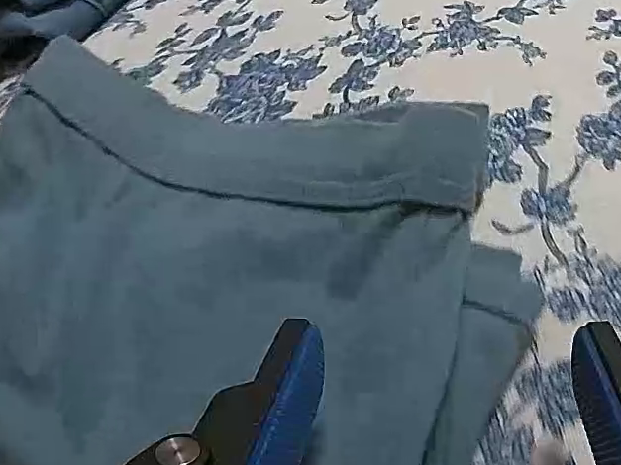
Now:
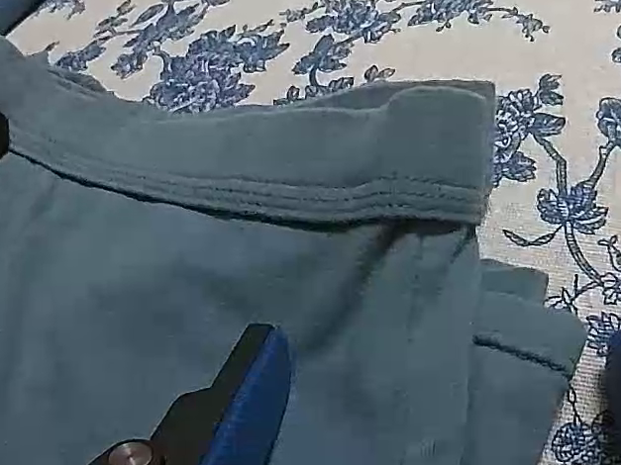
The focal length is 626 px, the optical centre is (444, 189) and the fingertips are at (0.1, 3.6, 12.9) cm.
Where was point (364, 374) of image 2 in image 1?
[372, 319]
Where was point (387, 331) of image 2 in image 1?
[393, 286]
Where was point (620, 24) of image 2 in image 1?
[607, 50]
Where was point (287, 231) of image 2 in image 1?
[318, 212]
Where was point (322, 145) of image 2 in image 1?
[349, 149]
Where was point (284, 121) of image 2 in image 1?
[320, 131]
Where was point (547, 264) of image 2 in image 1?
[523, 248]
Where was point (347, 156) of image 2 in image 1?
[369, 157]
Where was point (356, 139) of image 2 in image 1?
[377, 144]
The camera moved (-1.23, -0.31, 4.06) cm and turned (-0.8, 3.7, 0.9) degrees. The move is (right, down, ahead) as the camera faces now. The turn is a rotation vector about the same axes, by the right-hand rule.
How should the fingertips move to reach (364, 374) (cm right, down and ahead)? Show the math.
Same point in image 1: (372, 319)
Lens distortion: small
With the camera's turn undone = (372, 319) rotated by (0.8, -3.7, -0.9) degrees = (333, 313)
Disparity in y = 313 - 374 = -61 px
Pixels from centre = 313 - 189 = 124 px
Depth = (focal length × move down - pixels from centre × move ahead) / disparity = (626 × (-0.31) - 124 × 4.06) / (-61) = (-194.06 - 503.44) / (-61) = -697.5 / (-61) = 11.4 cm
Right of the camera = (x - centre x) × depth / focal length = (364 - 444) × 11.4 / 626 = -1.5 cm
Down from the camera = (y - centre y) × depth / focal length = (374 - 189) × 11.4 / 626 = 3.4 cm
Offset = (right, down, depth) - fingertips = (-1.5, 3.4, 11.4) - (0.1, 3.6, 12.9) = (-1.6, -0.2, -1.5) cm
If I closed now, would that point be between the fingertips? yes
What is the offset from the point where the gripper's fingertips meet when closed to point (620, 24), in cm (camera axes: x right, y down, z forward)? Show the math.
Same point in image 1: (607, 50)
Lens distortion: large, but it has little effect on this depth
With the camera's turn undone = (607, 50) rotated by (0.8, -3.7, -0.9) degrees = (563, 41)
Disparity in x = 563 - 620 = -57 px
Pixels from centre = 563 - 444 = 119 px
Depth = (focal length × move right - pixels from centre × move ahead) / disparity = (626 × (-1.23) - 119 × 4.06) / (-57) = (-769.98 - 483.14) / (-57) = -1253.12 / (-57) = 22.0 cm
Right of the camera ≈ 6.5 cm
Down from the camera ≈ -6.1 cm
Offset = (right, down, depth) - fingertips = (6.5, -6.1, 22.0) - (0.1, 3.6, 12.9) = (6.4, -9.7, 9.1) cm
If I closed now, would that point be between the fingertips? no
